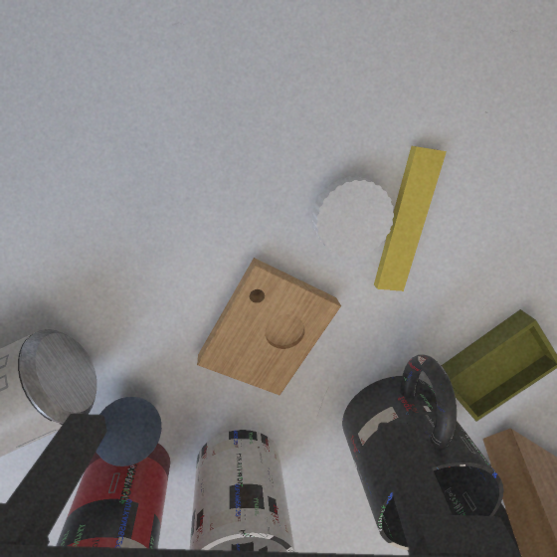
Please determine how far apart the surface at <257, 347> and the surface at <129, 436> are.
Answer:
approximately 8.8 centimetres
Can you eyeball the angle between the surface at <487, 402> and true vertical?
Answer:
approximately 1 deg
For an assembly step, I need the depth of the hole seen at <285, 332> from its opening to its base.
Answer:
approximately 0.4 centimetres
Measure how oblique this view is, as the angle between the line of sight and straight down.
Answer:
approximately 25 deg
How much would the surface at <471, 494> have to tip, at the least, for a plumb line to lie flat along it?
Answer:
approximately 0 deg
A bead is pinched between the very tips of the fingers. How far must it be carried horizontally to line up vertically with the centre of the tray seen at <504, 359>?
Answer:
approximately 19.2 centimetres
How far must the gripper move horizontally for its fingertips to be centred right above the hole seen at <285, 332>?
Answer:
approximately 3.2 centimetres
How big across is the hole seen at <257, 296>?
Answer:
approximately 0.9 centimetres
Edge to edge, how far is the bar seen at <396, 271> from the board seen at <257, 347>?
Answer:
approximately 2.4 centimetres
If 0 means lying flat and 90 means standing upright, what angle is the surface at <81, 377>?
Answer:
approximately 90 deg
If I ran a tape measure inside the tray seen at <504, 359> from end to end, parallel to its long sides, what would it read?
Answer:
approximately 6.6 centimetres
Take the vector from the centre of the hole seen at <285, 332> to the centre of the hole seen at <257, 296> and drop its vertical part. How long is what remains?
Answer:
approximately 3.0 centimetres
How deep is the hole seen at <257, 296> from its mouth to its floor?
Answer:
approximately 1.0 centimetres
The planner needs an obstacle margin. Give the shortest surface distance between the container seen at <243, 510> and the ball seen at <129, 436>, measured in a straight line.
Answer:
approximately 3.9 centimetres
